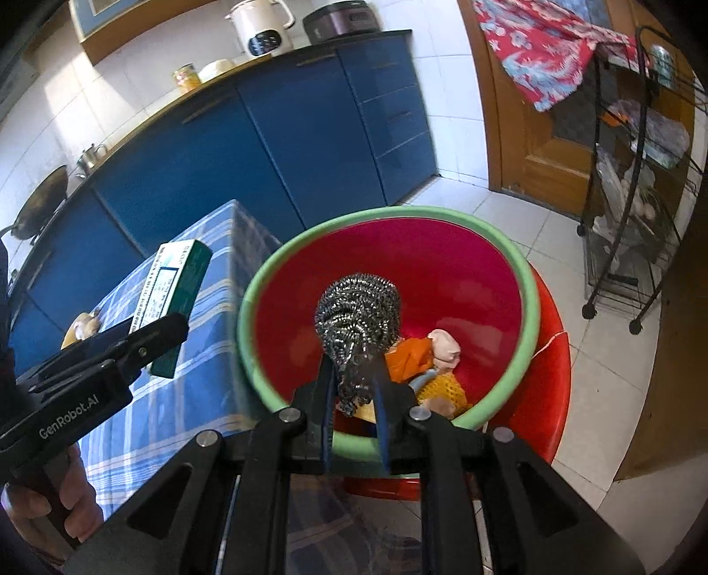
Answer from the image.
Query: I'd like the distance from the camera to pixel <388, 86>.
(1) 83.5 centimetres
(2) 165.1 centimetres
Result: (1)
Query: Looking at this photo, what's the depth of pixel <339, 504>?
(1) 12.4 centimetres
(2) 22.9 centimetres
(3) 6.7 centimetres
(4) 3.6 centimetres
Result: (2)
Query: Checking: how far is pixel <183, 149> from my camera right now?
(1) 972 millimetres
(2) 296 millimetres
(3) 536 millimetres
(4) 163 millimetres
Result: (3)
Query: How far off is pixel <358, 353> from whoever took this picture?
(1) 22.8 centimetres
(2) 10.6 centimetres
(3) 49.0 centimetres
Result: (2)
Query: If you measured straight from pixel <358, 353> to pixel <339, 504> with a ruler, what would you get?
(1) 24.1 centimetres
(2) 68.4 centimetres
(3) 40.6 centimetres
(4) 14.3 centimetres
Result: (1)
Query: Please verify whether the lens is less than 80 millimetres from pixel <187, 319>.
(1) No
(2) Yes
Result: (1)
